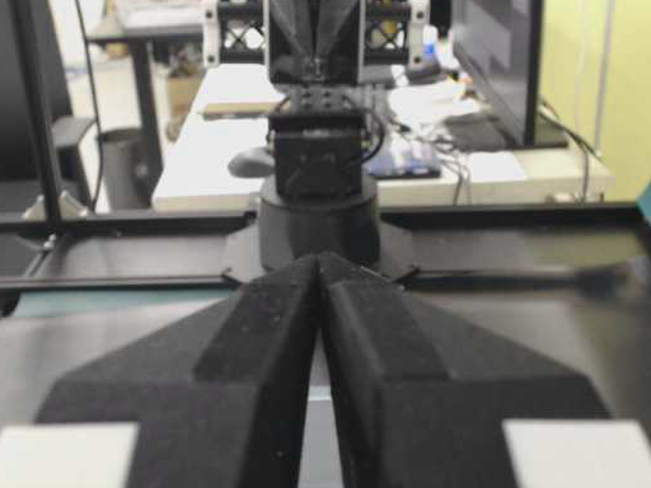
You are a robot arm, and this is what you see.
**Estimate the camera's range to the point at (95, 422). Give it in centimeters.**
7.9 centimeters

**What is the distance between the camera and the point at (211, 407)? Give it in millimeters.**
81 millimeters

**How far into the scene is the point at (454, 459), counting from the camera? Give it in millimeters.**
78 millimeters

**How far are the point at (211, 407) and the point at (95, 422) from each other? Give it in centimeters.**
1.1 centimeters

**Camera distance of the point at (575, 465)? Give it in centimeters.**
7.6 centimeters

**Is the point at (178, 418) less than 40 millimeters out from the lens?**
no

